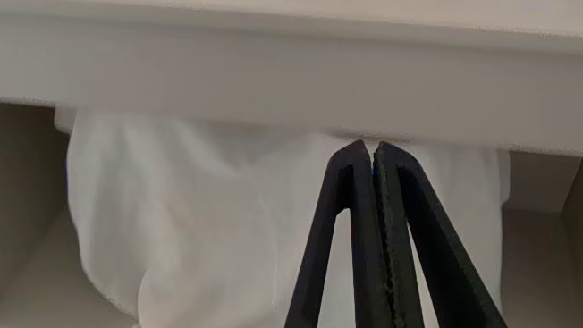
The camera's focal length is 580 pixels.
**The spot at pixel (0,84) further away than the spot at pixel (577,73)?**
Yes.

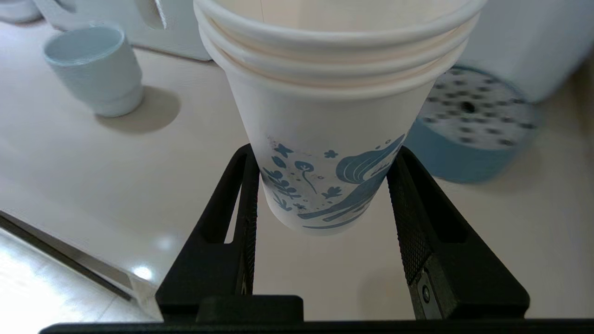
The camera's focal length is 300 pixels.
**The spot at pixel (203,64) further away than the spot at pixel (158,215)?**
Yes.

